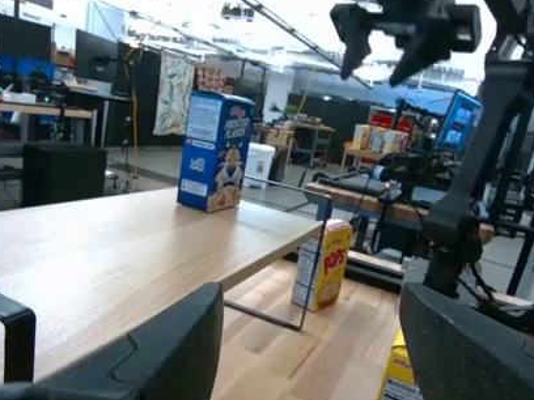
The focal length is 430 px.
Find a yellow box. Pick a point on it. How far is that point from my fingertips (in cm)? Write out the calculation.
Where the fingertips would meet: at (318, 303), depth ~ 11.0 cm
Yellow box: at (323, 277), depth ~ 60.9 cm
Forward = object depth - fingertip depth = 60.9 - 11.0 = 49.9 cm
Right of the fingertips ~ 5.4 cm
Down from the fingertips ~ 5.0 cm
Total distance = sqrt(forward**2 + right**2 + down**2) = sqrt(49.9**2 + 5.4**2 + 5.0**2) = 50.4 cm
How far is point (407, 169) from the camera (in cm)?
178.9
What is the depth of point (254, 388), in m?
0.421
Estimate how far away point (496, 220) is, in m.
1.828
